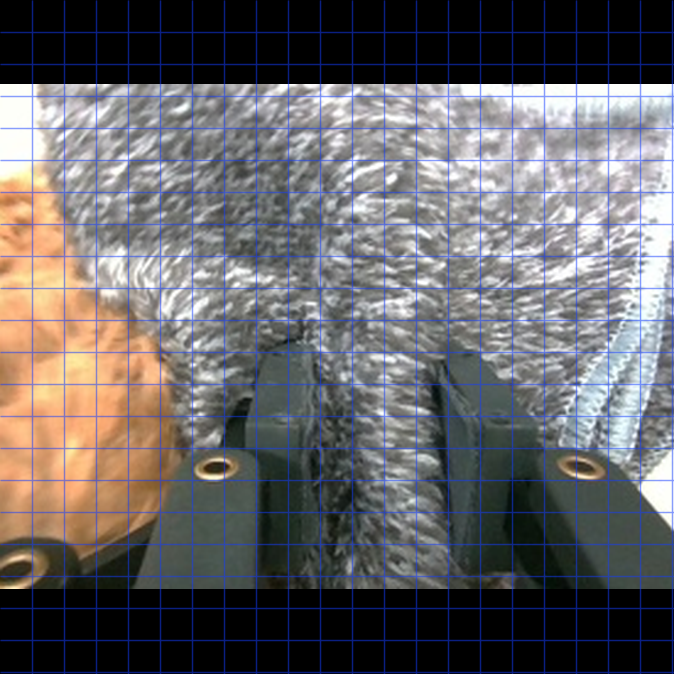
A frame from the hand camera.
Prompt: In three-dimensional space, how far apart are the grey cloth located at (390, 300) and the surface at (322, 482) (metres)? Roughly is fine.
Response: 0.03m.

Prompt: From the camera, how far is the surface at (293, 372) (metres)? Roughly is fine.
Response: 0.09m.

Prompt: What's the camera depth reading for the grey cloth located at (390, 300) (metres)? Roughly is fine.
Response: 0.09m.

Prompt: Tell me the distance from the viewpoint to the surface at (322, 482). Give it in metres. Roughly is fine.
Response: 0.09m.

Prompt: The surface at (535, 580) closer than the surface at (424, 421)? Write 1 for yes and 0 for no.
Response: 1

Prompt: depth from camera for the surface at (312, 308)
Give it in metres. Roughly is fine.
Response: 0.10m.

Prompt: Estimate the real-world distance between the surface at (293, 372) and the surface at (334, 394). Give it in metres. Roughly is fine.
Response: 0.01m.

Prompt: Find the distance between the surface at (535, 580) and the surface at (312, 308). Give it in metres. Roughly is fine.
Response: 0.06m.

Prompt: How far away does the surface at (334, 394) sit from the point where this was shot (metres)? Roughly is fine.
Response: 0.10m.

